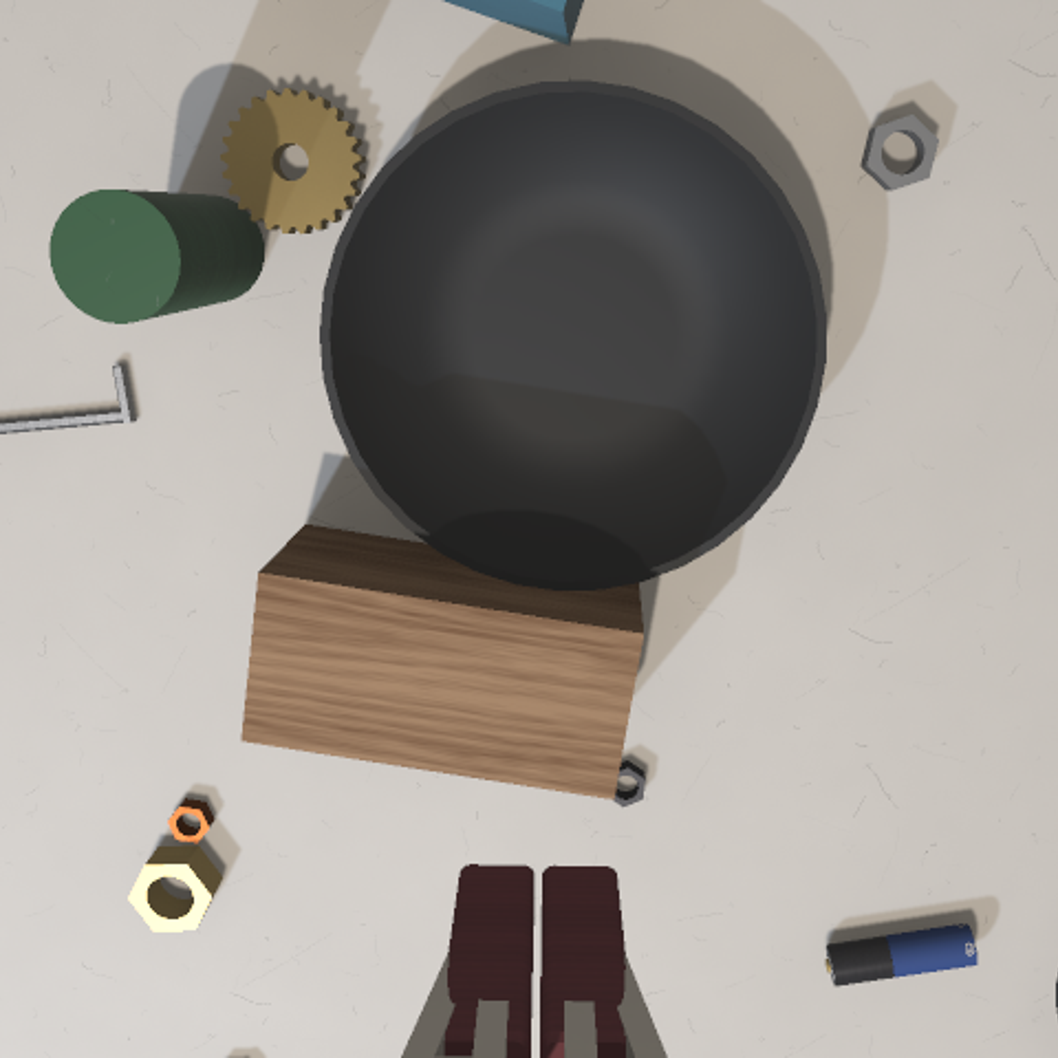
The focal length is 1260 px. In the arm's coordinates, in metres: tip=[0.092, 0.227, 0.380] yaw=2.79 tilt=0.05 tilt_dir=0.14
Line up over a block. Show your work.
Block: at (439, 664)
Going straight down, the gripper lands at: (584, 412)
Gap right in the picture ≈ -0.039 m
Gap up in the picture ≈ -0.067 m
Picture right, in the arm's axes = (cos(yaw), sin(yaw)) = (cos(2.79), sin(2.79)) = (-0.939, 0.344)
Picture up, in the arm's axes = (-sin(yaw), cos(yaw)) = (-0.344, -0.939)
Move = gap right * picture right + gap up * picture up = -0.039 * (-0.939, 0.344) + (-0.067) * (-0.344, -0.939) = (0.060, 0.049) m
New position = tip + move = (0.092, 0.227) + (0.060, 0.049) = (0.152, 0.276) m
Distance to move = sqrt(0.060^2 + 0.049^2) = 0.077 m
Already lined up (within 0.02 m)? 0.077 >= 0.02, so no
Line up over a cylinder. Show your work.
Cylinder: at (153, 252)
Going straight down, the gripper lands at: (584, 412)
Gap right in the picture ≈ -0.110 m
Gap up in the picture ≈ 0.049 m
Picture right, in the arm's axes = (cos(yaw), sin(yaw)) = (cos(2.79), sin(2.79)) = (-0.939, 0.344)
Picture up, in the arm's axes = (-sin(yaw), cos(yaw)) = (-0.344, -0.939)
Move = gap right * picture right + gap up * picture up = -0.110 * (-0.939, 0.344) + 0.049 * (-0.344, -0.939) = (0.086, -0.084) m
New position = tip + move = (0.092, 0.227) + (0.086, -0.084) = (0.178, 0.143) m
Distance to move = sqrt(0.086^2 + (-0.084)^2) = 0.120 m
Already lined up (within 0.02 m)? 0.120 >= 0.02, so no
